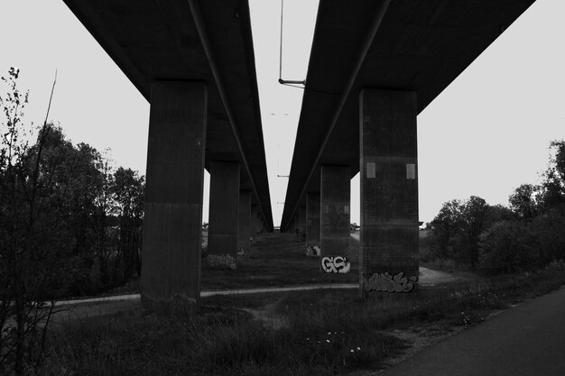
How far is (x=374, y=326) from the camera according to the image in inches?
366

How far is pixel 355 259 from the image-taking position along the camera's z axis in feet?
163

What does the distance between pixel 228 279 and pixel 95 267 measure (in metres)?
9.19

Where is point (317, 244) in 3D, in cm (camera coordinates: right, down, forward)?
(393, 644, 5253)

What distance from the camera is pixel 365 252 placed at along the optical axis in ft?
61.5

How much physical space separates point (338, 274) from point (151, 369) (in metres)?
29.1

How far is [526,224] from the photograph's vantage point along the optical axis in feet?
123

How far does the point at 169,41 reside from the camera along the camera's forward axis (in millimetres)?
14039

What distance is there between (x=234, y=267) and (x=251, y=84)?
720 inches

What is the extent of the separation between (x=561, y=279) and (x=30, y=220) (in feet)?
56.6

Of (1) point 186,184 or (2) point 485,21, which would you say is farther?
(1) point 186,184

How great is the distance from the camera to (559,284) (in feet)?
51.2

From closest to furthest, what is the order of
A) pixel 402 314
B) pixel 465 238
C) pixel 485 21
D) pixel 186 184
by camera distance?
pixel 402 314 < pixel 485 21 < pixel 186 184 < pixel 465 238

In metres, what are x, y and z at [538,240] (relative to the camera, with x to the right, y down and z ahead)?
(16.55, 3.39, 30.02)

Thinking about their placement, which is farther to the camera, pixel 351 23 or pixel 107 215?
pixel 107 215

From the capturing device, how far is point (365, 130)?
19.1 meters

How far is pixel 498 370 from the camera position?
6.15 meters

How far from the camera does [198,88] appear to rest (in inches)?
698

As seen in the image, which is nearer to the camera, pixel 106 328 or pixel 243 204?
pixel 106 328

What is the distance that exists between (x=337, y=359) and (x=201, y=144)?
12611mm

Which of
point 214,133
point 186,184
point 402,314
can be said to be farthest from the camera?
point 214,133

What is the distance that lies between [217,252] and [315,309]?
70.4 ft

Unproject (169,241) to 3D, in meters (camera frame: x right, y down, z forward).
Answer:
(-4.24, 1.99, 17.36)
